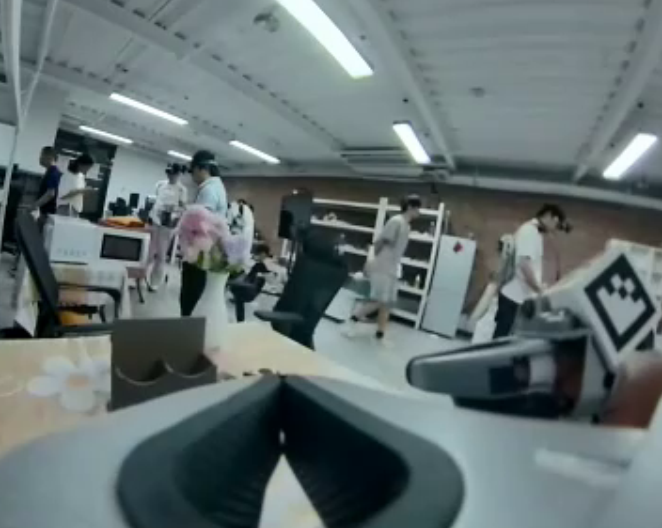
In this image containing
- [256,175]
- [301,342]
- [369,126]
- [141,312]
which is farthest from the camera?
[256,175]

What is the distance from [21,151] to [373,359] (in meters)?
5.963

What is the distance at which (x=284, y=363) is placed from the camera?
2.368 feet

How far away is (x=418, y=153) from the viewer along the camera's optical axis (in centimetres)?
371.8

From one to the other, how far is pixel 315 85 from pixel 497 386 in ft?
11.838

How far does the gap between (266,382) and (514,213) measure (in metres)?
5.300

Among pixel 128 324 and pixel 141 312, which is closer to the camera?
pixel 128 324

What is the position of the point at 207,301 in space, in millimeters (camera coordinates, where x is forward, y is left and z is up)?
(666, 304, -100)

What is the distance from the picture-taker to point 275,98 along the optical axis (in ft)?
11.098

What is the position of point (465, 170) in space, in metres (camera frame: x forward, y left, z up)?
(4.538, -2.286, 1.515)

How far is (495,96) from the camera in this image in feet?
8.698

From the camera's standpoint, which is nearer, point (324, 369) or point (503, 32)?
point (324, 369)

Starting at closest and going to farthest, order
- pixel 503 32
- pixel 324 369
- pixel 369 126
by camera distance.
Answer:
pixel 324 369 → pixel 503 32 → pixel 369 126

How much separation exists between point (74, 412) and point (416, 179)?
17.031 feet

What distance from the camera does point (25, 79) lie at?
2.061 meters

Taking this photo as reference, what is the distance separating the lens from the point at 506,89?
2.473 metres

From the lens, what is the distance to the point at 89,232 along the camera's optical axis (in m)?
1.328

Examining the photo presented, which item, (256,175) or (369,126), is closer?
(369,126)

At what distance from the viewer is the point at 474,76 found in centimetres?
239.5

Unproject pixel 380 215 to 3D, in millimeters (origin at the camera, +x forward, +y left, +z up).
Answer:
(4866, -862, 825)

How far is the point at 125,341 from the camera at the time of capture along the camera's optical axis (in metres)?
0.346

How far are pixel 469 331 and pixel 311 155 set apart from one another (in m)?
4.307

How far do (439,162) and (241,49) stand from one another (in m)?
3.501
